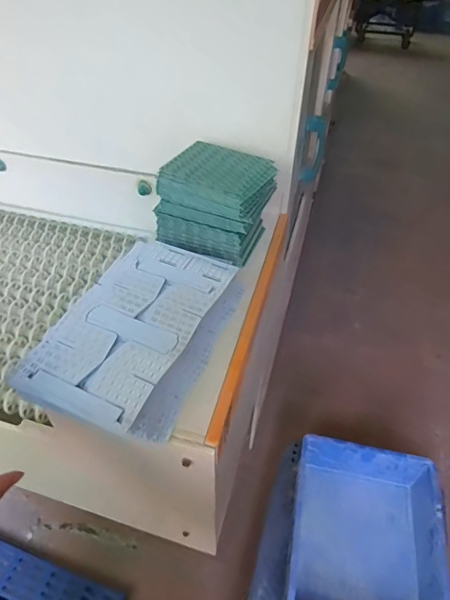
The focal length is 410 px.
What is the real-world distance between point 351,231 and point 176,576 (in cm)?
216.9

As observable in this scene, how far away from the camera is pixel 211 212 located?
0.536 meters

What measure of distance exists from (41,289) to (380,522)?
1.068m

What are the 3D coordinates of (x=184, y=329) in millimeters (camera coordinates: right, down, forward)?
(-44, 32, 445)

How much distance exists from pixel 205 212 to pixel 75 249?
36.5 centimetres

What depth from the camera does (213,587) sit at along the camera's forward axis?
4.061ft

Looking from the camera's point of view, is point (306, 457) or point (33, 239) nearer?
point (33, 239)

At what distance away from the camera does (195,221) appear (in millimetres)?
567

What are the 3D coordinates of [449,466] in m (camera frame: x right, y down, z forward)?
(0.790, 0.585, 1.444)

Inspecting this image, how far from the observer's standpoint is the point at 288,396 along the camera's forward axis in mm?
1631

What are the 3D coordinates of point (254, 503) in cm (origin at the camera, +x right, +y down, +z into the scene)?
(10.1, 71.0, 143.1)

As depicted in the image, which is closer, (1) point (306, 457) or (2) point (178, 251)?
(2) point (178, 251)

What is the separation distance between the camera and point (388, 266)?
230.7cm

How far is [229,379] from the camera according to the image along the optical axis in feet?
1.506

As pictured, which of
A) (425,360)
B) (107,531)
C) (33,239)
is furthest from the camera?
(425,360)

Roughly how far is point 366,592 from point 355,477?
0.278 metres

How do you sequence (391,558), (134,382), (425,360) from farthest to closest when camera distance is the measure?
(425,360) → (391,558) → (134,382)

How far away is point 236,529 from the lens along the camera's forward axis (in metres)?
1.328

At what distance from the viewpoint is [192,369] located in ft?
1.520

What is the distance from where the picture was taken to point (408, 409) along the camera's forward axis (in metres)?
1.590

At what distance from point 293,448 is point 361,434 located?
387 millimetres

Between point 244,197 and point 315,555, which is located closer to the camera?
point 244,197

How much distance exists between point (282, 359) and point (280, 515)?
24.17 inches
